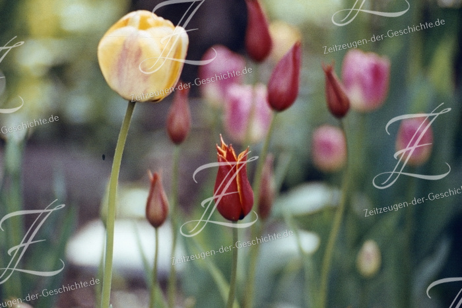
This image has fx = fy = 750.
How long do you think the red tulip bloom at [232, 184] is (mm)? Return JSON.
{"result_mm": 57}

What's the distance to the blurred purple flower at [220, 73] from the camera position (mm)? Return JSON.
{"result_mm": 820}

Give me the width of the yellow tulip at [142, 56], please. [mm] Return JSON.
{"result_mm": 58}

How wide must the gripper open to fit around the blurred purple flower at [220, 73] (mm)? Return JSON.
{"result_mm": 50}

